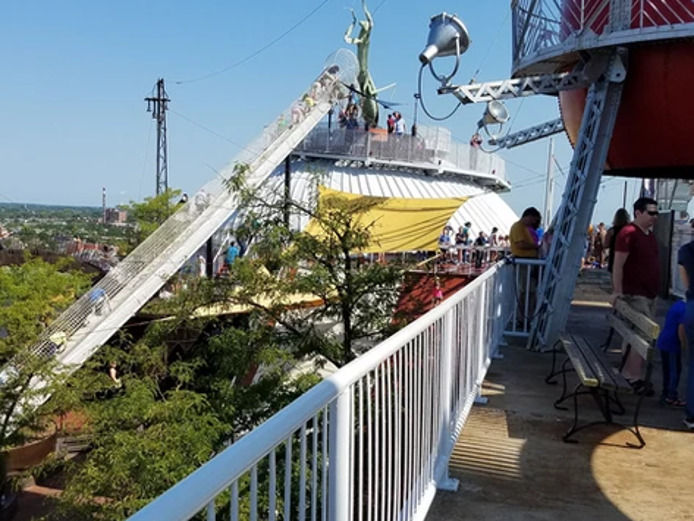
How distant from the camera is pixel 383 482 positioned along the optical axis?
11.0ft

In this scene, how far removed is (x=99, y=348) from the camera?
49.7 feet

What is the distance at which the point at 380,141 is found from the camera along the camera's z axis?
36518mm

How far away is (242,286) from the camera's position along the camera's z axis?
1001cm

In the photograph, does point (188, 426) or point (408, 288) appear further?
point (408, 288)

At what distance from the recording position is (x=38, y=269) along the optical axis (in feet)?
58.5

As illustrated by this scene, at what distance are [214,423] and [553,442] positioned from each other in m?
4.39

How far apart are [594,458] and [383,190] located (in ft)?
103

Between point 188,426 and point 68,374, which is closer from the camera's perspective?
point 188,426

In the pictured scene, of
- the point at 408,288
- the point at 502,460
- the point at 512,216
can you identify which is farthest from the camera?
the point at 512,216

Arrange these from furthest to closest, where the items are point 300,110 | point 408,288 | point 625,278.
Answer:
1. point 300,110
2. point 408,288
3. point 625,278

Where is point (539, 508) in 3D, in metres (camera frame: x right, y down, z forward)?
(1.28, 1.67, 4.73)

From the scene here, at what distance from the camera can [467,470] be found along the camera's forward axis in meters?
5.34

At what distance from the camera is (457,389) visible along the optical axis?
18.0 ft

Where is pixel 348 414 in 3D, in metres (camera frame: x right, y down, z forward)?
(0.00, 0.57, 2.52)

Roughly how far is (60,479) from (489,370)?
1151cm

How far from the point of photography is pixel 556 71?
37.3ft

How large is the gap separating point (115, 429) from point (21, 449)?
7.32 meters

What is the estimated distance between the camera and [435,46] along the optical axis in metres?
12.2

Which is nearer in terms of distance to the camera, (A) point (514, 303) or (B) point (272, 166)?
(A) point (514, 303)

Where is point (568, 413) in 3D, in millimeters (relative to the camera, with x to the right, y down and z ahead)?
(2196, 1527, 7038)

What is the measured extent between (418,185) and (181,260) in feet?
74.9

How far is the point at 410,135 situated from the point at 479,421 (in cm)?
3240
